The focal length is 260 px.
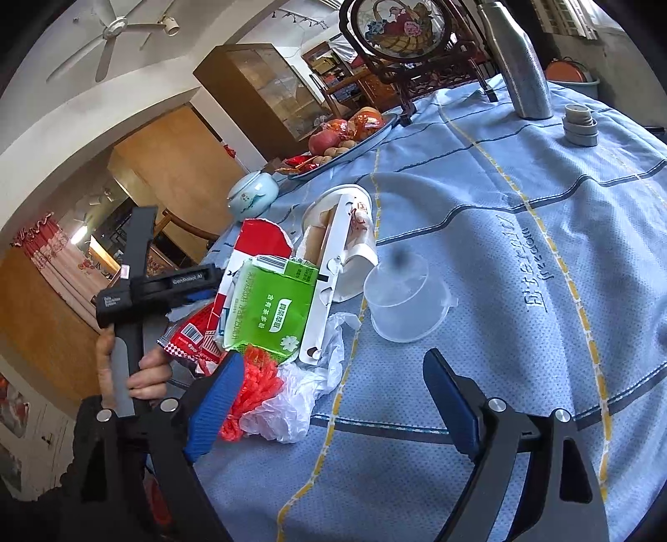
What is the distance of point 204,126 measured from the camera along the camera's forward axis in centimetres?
206.5

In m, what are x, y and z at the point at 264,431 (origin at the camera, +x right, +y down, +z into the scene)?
(-0.042, 0.087, 0.129)

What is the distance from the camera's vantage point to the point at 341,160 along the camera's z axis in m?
0.467

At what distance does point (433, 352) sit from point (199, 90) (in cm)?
300.2

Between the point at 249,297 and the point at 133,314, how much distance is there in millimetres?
127

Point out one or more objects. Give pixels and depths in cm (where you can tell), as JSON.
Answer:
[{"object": "bottle", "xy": [519, 63]}, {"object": "desk", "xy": [521, 259], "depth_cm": 12.9}, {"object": "clear cup", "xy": [402, 302]}]

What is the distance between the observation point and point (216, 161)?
86.06 inches

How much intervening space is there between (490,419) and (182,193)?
2.389 m

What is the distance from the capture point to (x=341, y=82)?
3.139 feet

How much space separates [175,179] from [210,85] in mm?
1083

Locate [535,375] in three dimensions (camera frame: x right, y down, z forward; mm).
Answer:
(95, 43, 88)

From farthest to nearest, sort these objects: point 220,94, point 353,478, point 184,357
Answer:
1. point 220,94
2. point 184,357
3. point 353,478

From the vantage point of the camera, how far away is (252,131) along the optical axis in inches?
84.50

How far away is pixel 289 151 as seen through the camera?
2.257 metres

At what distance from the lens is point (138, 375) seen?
16.4 centimetres

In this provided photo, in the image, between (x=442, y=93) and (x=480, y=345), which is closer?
(x=480, y=345)

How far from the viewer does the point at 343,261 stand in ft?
0.577

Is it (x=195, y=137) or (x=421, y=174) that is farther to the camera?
(x=195, y=137)
